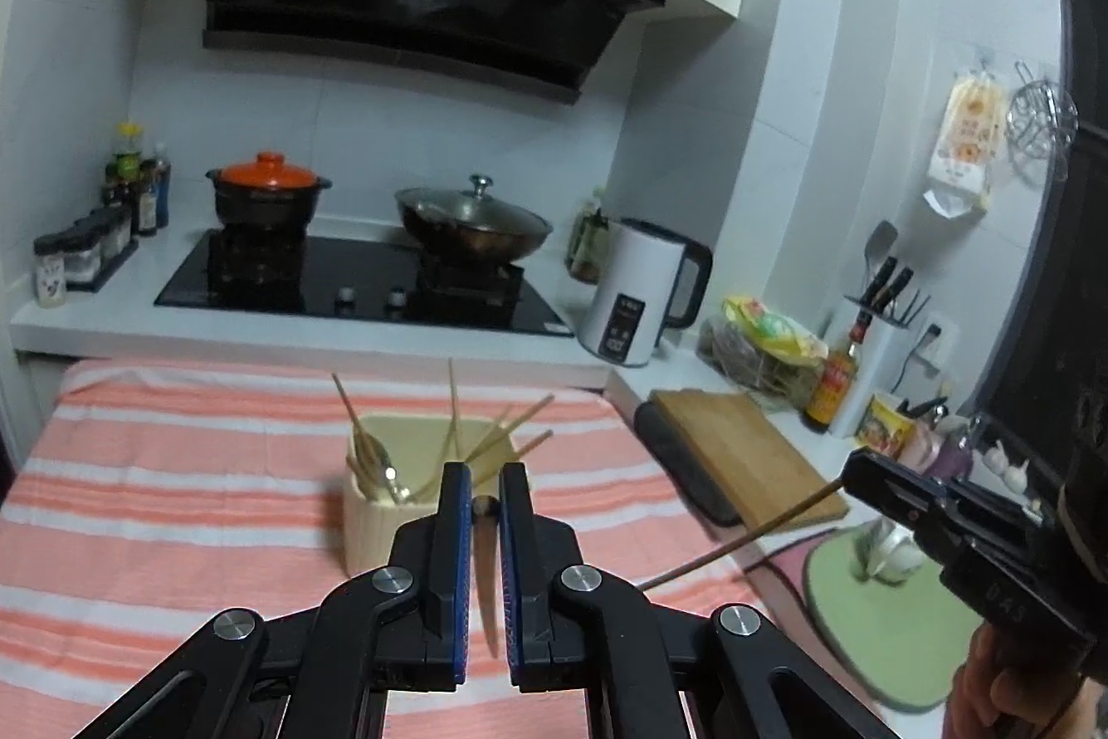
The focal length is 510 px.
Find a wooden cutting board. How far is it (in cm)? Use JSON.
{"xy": [742, 455], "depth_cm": 65.7}
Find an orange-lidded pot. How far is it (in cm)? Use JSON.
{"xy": [269, 188], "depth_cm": 81.2}
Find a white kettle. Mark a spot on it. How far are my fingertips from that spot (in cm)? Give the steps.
Where the fingertips would meet: at (478, 481), depth ≈ 13.1 cm
White kettle: at (643, 296), depth ≈ 83.5 cm
Ahead = object depth - fingertip depth = 83.5 - 13.1 = 70.4 cm
Right of the fingertips ≈ 27.8 cm
Down from the fingertips ≈ -12.2 cm
Total distance = √(ahead² + right² + down²) = √(70.4² + 27.8² + (-12.2)²) = 76.7 cm
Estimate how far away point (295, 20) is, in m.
0.86
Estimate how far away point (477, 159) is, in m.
1.23
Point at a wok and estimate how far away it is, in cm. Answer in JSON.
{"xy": [475, 222], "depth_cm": 95.4}
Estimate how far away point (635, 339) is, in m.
0.86
